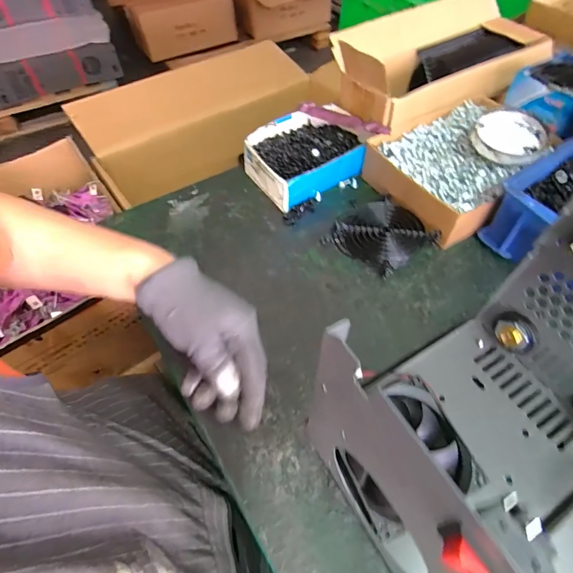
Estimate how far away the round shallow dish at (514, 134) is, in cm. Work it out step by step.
Edges: (470, 137), (548, 137)
Physical size ~ 10.1 cm
Size in the image = 548 - 470 = 78 px
Focal length ~ 380 px
Depth = focal length * physical size / size in the image = 380 * 10.1 / 78 = 49.2 cm
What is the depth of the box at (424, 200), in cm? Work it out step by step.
Edges: (443, 108), (443, 248)
Physical size ~ 18.2 cm
Size in the image = 248 - 108 = 140 px
Depth = focal length * physical size / size in the image = 380 * 18.2 / 140 = 49.4 cm
